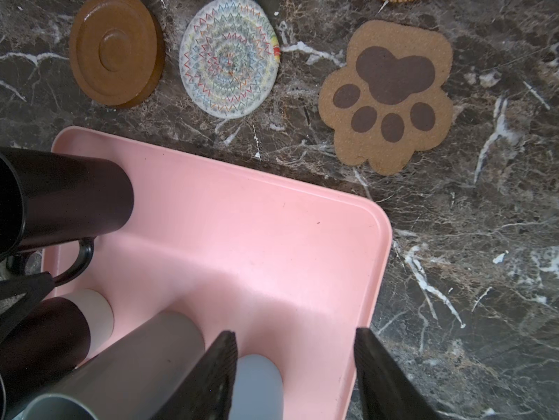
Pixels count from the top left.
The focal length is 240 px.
I'd like the distance from the camera to point (x=29, y=341).
About 225 millimetres
Guess how far point (x=540, y=277) is from the lens.
About 193 millimetres
Is point (x=36, y=362) less than 530 millimetres out from the lens? True or false?
True
